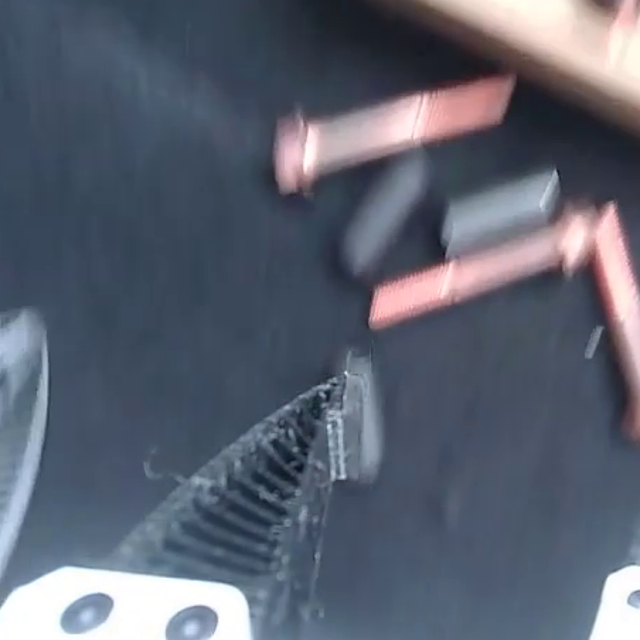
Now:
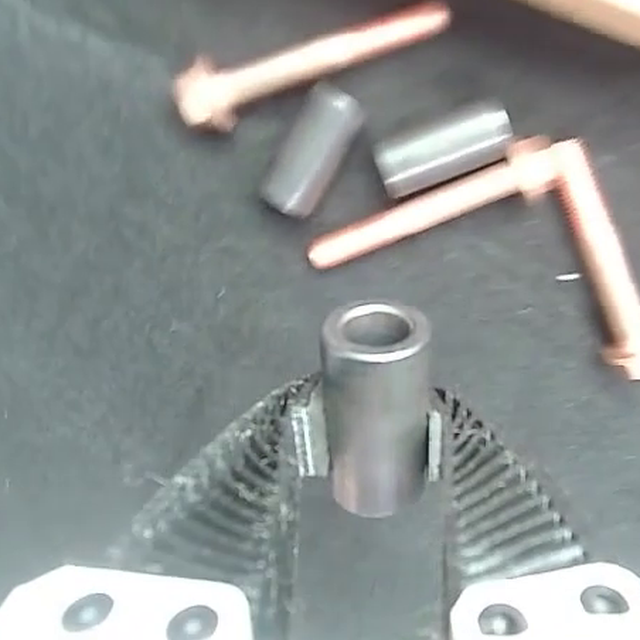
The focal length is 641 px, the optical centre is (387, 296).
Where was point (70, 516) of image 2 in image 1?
[109, 527]
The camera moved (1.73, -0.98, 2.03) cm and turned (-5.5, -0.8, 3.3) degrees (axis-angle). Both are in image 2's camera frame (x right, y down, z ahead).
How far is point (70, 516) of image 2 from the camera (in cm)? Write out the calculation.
In image 1: (109, 527)
Lens distortion: small
Corrected for the turn = (109, 527) rotated by (5.5, 0.8, -3.3) degrees = (139, 473)
Shift in x = 139 - 70 = 69 px
Pixels from centre = 139 - 387 = -248 px
Depth = (focal length * move right - pixels from centre * move ahead) / shift = (641 * 1.73 - (-248) * 2.03) / 69 = (1108.93 - (-503.44)) / 69 = 1612.37 / 69 = 23.4 cm
